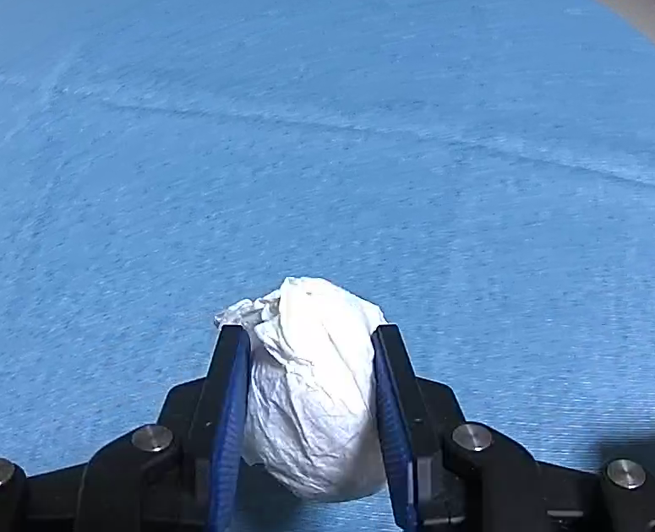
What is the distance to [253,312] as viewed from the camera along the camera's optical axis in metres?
0.115

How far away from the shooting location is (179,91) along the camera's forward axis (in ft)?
1.093

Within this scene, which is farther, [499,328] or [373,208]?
[373,208]

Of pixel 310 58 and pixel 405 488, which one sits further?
pixel 310 58

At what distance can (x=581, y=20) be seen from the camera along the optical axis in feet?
1.344

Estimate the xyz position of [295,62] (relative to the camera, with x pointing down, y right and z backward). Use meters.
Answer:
(-0.145, -0.022, -0.352)

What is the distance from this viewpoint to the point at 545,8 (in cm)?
42.0

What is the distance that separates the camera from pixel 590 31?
1.308 feet

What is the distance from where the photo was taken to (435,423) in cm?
8.5

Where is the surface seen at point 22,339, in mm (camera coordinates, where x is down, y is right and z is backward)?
(39, -146, -219)

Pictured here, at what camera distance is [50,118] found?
32.0 centimetres

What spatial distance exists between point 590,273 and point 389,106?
0.537ft

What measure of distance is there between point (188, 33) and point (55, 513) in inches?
15.69

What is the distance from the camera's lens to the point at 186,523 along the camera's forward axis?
66mm

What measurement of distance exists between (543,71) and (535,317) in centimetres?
22.2

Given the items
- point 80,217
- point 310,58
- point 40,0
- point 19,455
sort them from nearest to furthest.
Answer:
1. point 19,455
2. point 80,217
3. point 310,58
4. point 40,0

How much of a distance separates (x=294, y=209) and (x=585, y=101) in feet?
0.756

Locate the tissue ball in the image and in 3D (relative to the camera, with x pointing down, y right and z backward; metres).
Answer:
(314, 402), at (0.027, -0.002, -0.100)
